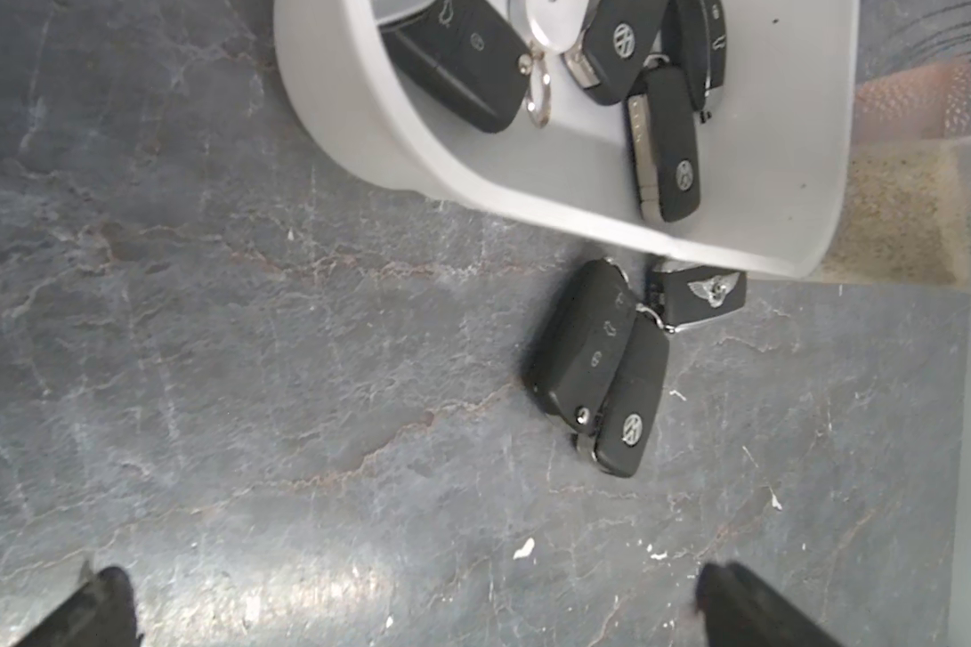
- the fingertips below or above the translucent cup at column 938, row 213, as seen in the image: below
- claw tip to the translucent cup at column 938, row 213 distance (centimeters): 27.4
